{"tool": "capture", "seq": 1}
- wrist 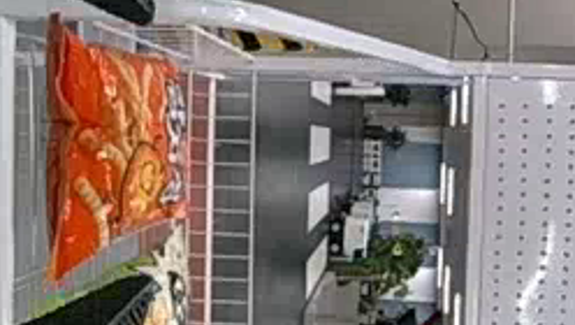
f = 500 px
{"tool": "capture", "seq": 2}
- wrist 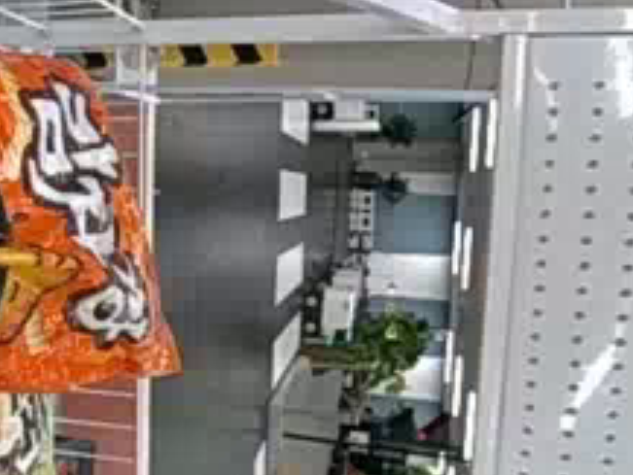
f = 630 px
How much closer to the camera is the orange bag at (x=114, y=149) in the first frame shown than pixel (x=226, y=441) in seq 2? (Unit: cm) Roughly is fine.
484 centimetres.

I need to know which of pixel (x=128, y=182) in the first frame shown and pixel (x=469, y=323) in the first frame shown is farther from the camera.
Pixel (x=469, y=323) in the first frame shown.

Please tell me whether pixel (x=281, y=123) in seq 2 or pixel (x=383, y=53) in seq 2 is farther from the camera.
Pixel (x=281, y=123) in seq 2.

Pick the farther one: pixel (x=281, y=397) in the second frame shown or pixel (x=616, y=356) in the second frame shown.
Pixel (x=281, y=397) in the second frame shown.

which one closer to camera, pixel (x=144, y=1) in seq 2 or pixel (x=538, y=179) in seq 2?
Pixel (x=538, y=179) in seq 2.

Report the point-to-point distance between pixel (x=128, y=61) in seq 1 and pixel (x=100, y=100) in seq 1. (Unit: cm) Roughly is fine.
~6 centimetres.

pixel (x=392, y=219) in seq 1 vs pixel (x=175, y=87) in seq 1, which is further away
Pixel (x=392, y=219) in seq 1.

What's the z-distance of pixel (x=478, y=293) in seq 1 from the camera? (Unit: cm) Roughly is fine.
~54 centimetres.

